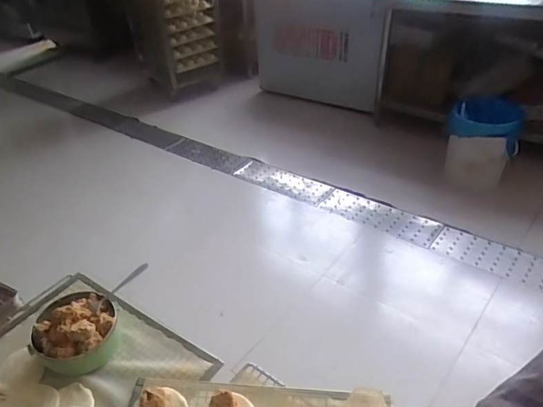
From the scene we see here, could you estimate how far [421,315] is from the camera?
1898mm

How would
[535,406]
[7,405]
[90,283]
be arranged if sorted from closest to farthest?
[535,406]
[7,405]
[90,283]

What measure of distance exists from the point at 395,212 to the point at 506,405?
1.98 meters

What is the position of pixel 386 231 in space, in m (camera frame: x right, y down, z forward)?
(0.537, 0.137, 2.205)

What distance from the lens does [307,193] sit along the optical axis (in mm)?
2511

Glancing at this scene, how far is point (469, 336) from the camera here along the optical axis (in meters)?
1.77

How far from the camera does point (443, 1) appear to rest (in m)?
2.14

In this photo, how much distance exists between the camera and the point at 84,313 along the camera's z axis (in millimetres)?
763

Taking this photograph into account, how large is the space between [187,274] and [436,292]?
107.0cm

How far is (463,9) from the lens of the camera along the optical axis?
214.6cm

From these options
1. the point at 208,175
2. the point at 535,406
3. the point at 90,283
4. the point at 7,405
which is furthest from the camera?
the point at 208,175

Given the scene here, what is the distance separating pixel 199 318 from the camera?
1.83 m

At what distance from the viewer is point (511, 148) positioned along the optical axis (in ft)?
7.33

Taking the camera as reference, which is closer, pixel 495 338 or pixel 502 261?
pixel 495 338

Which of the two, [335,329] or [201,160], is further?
[201,160]

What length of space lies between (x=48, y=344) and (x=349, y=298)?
144.3 centimetres

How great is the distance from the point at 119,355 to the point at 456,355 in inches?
57.99

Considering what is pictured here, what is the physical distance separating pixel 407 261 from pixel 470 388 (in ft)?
2.03

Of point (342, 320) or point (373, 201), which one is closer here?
point (342, 320)

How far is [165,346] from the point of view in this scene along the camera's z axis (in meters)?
0.78

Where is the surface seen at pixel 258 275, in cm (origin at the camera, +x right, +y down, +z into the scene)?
(-6.1, 32.9, 205.3)

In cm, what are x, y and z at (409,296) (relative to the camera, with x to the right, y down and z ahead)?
(58.0, 39.5, 196.0)

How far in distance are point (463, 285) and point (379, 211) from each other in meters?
0.56
